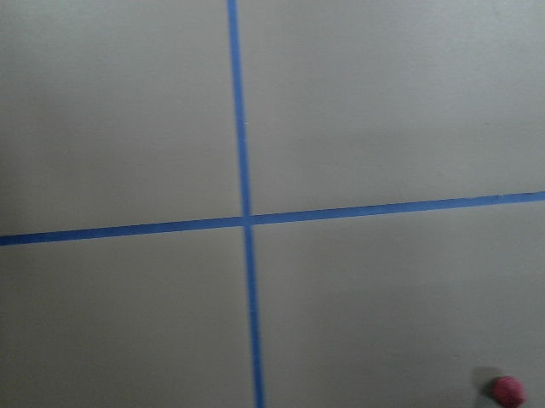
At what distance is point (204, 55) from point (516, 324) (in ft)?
1.401

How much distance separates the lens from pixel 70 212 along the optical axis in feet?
1.318

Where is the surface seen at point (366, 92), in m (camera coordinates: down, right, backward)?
(-0.119, 0.097, -0.412)

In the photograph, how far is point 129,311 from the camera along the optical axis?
400 millimetres

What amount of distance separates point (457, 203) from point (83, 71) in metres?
0.409

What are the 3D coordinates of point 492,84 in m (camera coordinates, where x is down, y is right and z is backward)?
(-0.128, 0.231, -0.416)

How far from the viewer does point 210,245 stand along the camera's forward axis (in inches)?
15.92

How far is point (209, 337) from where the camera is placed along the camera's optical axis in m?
0.402

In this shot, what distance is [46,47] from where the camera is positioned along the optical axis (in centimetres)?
40.6

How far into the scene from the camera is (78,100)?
0.405 metres

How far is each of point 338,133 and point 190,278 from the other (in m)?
0.213

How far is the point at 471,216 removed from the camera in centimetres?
41.2

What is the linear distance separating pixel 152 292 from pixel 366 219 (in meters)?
0.231

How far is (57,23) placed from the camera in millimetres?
406

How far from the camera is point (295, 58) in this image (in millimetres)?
411

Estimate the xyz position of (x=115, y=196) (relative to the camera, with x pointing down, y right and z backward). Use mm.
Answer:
(-10, -160, -403)

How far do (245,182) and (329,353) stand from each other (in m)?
0.195

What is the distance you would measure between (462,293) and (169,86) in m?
0.371
